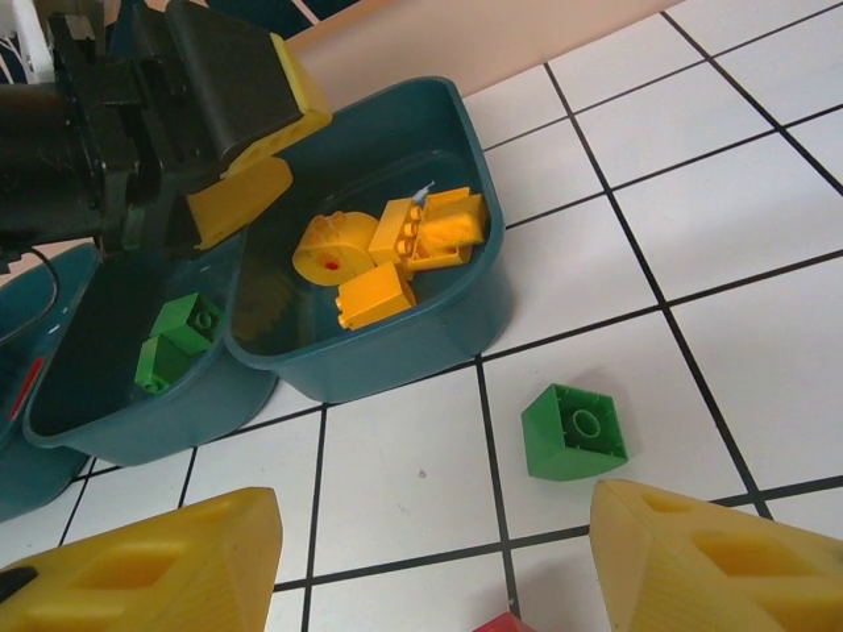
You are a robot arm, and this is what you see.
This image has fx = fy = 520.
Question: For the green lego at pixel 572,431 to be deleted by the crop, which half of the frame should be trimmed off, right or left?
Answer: Right

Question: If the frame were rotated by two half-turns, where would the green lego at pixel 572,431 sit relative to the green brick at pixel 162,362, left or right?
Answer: Right

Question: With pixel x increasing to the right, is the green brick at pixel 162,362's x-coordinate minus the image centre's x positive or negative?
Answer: Negative

